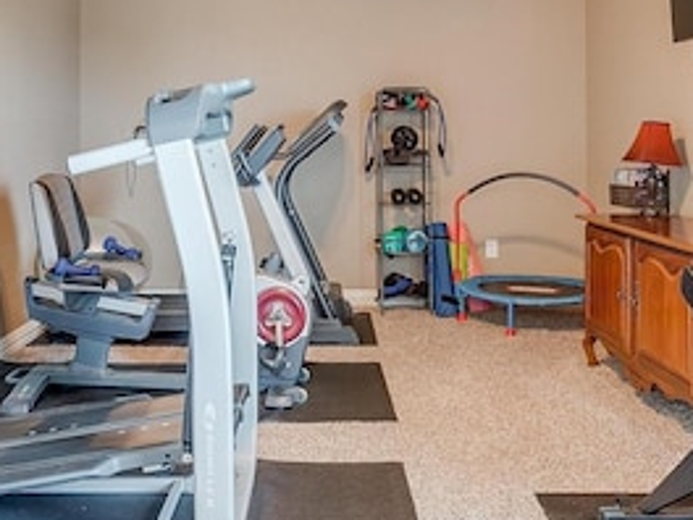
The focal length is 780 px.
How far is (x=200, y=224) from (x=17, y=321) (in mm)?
2913

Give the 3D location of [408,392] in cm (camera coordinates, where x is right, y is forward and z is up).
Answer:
(28, 386, -62)

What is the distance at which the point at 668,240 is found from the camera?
3.46 metres

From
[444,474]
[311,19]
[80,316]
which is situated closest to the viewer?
[444,474]

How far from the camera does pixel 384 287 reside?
5647 millimetres

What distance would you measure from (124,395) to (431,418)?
146 cm

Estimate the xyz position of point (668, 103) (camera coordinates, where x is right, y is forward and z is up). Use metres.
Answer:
(1.82, 4.55, 0.91)

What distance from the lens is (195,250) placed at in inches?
81.8

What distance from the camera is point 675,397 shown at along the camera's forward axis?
11.3ft

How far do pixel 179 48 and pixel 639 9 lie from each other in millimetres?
3094

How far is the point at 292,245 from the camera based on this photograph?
4.57m

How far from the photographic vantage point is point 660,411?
3.68 metres

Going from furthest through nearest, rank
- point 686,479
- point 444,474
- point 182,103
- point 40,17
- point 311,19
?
point 311,19 > point 40,17 > point 444,474 > point 686,479 > point 182,103

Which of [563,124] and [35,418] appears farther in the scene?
[563,124]

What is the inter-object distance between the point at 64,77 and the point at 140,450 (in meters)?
3.56

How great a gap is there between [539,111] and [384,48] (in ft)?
4.00

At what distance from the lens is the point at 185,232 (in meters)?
2.08

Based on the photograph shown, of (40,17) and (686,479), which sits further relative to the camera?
(40,17)

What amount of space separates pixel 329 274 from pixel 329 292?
2.54 ft

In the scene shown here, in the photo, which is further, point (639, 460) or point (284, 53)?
point (284, 53)

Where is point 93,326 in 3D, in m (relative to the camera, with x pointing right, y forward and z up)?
(-1.20, 3.63, -0.31)

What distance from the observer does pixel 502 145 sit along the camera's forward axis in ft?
18.9

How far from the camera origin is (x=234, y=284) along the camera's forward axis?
2.49 metres
